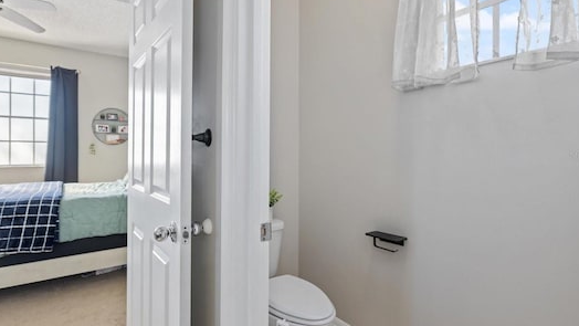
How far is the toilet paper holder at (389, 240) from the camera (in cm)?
161.0
